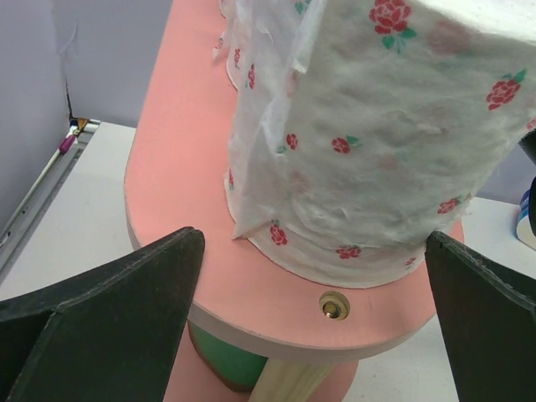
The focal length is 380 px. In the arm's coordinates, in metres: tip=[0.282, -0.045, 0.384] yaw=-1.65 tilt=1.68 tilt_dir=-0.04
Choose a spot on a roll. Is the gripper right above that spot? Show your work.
Roll: at (432, 58)
Going straight down, the gripper lands at: (302, 259)
Gap right in the picture ≈ 0.006 m
Gap up in the picture ≈ -0.012 m (measured parallel to the ground, though from here the point appears above the landing spot)
Picture right, in the arm's axes = (cos(yaw), sin(yaw)) = (cos(-1.65), sin(-1.65)) = (-0.079, -0.997)
Picture up, in the arm's axes = (-sin(yaw), cos(yaw)) = (0.997, -0.079)
Move = gap right · picture right + gap up · picture up = 0.006 · (-0.079, -0.997) + (-0.012) · (0.997, -0.079) = (-0.012, -0.005) m
Goal = tip + move = (0.282, -0.045) + (-0.012, -0.005) = (0.270, -0.050) m
Distance to move = √((-0.012)² + (-0.005)²) = 0.013 m
Lined up (within 0.02 m)? 0.013 < 0.02, so yes
